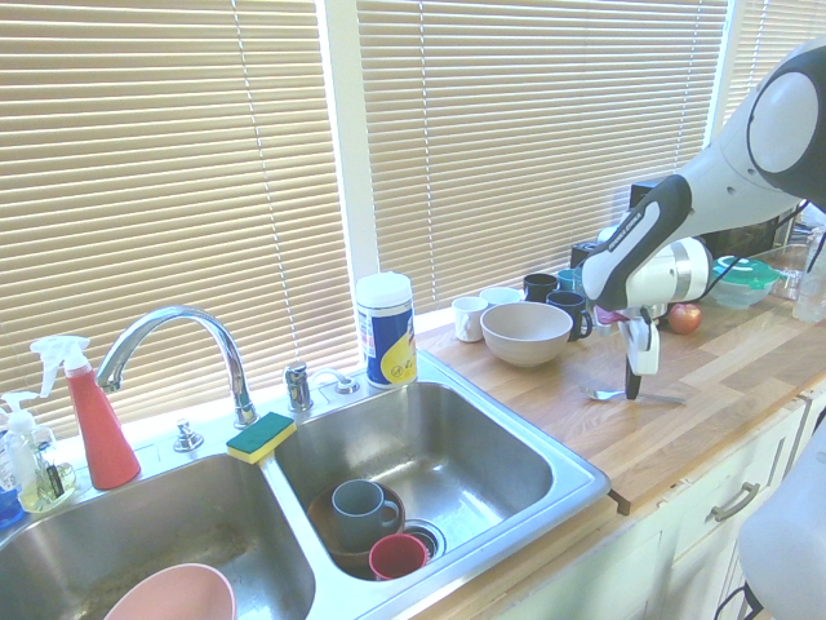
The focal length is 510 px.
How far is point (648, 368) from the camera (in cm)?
80.4
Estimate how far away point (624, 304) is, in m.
0.73
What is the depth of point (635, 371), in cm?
81.2
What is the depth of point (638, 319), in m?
0.84
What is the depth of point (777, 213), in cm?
53.9
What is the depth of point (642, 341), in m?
0.80
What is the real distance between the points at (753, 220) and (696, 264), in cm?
16.3
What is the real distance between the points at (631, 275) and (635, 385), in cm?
31.0
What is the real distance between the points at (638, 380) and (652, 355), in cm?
12.3
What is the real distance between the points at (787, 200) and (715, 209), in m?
0.06
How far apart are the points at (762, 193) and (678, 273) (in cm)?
21.0
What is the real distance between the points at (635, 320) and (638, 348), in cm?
5.5
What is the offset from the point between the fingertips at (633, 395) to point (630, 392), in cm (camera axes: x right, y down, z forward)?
-1.1, -0.9, -1.5
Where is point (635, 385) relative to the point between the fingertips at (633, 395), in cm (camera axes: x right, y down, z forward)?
-0.6, -2.3, -2.5
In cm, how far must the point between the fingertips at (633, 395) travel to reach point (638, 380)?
4.6
